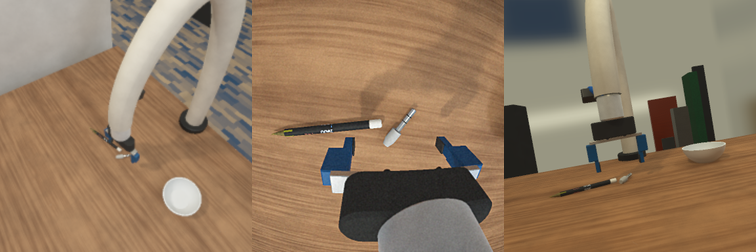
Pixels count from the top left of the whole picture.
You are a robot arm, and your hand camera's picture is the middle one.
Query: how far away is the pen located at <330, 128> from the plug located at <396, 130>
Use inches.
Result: Somewhere around 2.8 in.
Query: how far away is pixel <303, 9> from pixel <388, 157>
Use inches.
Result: Somewhere around 7.6 in.
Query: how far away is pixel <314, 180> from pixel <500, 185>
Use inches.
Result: Somewhere around 12.3 in.
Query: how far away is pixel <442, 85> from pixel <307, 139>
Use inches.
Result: Somewhere around 6.5 in.
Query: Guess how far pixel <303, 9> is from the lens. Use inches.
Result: The camera is 5.4 in from pixel <303, 9>.
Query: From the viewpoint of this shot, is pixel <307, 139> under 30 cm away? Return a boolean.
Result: True
